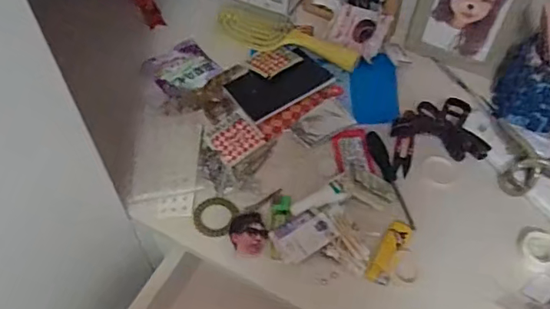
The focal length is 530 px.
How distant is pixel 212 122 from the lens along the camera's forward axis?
0.683m

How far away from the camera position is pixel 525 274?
571mm

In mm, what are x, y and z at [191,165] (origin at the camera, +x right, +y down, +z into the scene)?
(-103, 14, 652)

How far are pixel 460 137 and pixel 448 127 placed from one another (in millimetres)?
21

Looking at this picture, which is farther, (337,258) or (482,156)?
(482,156)

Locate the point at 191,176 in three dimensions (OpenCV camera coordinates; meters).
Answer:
(-0.102, 0.027, 0.643)

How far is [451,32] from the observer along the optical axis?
0.737 meters

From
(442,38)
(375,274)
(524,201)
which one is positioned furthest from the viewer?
(442,38)

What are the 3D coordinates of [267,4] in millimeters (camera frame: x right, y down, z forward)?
(-11, -228, 801)

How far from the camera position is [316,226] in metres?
0.592

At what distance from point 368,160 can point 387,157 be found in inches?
0.99

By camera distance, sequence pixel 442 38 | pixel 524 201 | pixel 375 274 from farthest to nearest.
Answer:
pixel 442 38
pixel 524 201
pixel 375 274

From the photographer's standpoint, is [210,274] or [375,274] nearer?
[375,274]

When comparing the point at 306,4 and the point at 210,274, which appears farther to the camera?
the point at 306,4

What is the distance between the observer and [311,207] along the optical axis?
606mm

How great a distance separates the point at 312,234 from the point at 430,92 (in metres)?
0.300

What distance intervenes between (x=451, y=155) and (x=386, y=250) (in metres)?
0.169

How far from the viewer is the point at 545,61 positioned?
0.626m

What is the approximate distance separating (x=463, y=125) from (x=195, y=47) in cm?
38.9

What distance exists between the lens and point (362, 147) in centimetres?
67.1

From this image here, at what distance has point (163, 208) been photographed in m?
0.623

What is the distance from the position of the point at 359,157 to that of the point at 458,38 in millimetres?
237

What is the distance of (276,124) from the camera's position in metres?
0.687
